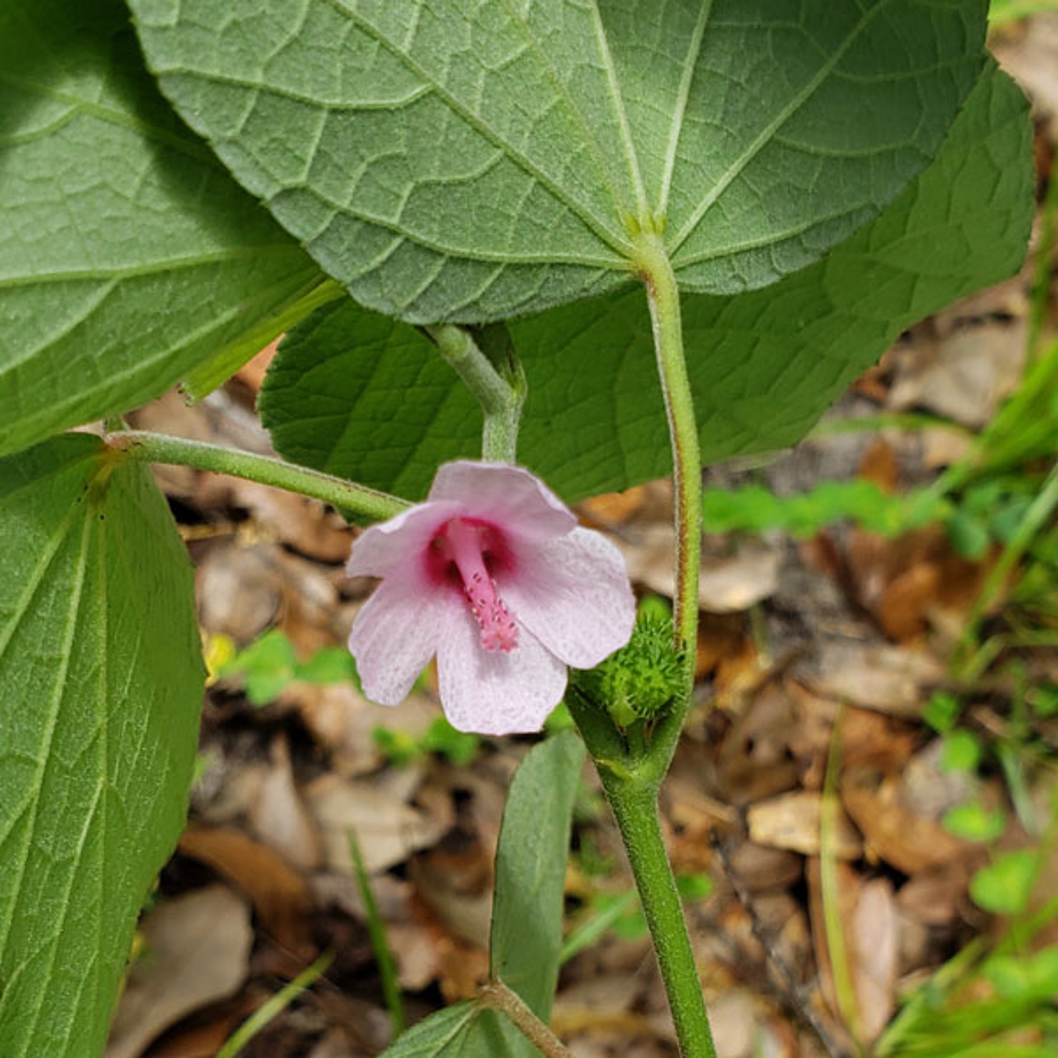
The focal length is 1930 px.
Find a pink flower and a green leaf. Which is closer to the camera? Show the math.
Pink flower: at (487, 598), depth: about 16.6 cm
Green leaf: at (610, 357), depth: about 20.0 cm
Comparison: 16.6 < 20.0
Closer: pink flower
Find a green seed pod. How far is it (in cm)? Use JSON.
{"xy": [637, 674], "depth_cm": 16.0}
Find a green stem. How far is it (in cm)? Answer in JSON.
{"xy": [679, 469], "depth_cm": 16.7}
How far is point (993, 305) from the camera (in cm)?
62.0
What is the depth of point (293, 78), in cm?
15.0
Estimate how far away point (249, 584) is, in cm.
47.4
